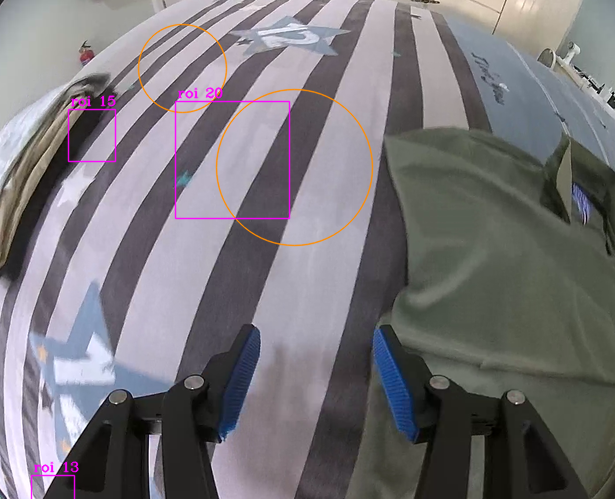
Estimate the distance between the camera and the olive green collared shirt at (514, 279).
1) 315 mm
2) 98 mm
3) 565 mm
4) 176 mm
4
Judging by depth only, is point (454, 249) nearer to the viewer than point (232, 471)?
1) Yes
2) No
2
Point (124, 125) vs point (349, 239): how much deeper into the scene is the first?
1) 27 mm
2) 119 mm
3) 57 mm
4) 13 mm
3
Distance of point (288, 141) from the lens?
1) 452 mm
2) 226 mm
2
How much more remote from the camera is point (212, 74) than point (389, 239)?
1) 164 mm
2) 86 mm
2
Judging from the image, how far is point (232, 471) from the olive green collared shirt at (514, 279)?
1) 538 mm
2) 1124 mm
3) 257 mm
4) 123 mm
3
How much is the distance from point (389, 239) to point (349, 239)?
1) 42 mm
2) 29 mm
2
